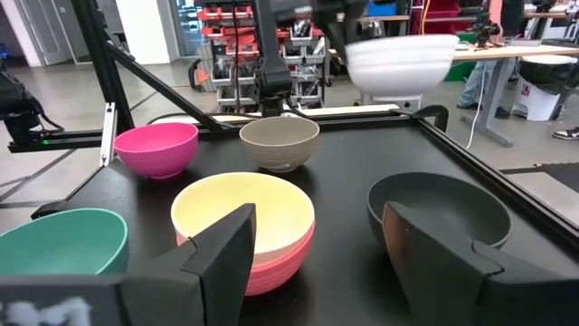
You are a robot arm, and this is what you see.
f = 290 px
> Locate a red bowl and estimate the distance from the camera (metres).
x=272, y=266, 0.262 metres
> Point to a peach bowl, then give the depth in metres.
x=278, y=215, 0.359 metres
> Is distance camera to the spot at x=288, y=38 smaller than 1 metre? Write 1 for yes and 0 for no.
0
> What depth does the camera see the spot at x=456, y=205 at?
0.370 metres
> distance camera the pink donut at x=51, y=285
I don't see a pink donut.
